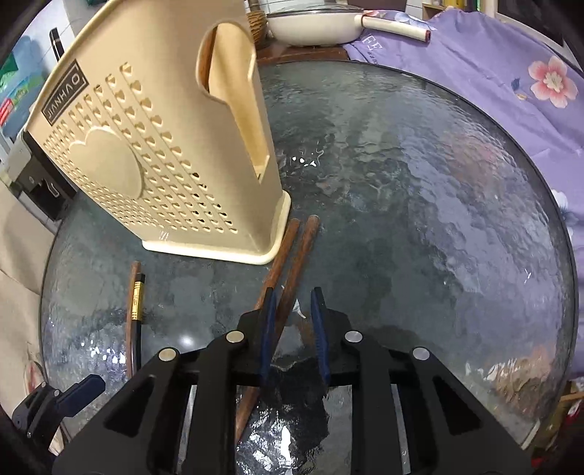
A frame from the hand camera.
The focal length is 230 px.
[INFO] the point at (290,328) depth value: 12.4 centimeters
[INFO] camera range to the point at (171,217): 11.7 centimeters
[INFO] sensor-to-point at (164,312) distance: 14.0 centimeters
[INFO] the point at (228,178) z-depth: 8.5 centimeters
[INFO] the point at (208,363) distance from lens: 6.3 centimeters
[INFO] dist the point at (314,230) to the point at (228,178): 8.4 centimeters
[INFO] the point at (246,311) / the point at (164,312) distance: 6.8 centimeters
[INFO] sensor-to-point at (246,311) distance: 13.3 centimeters
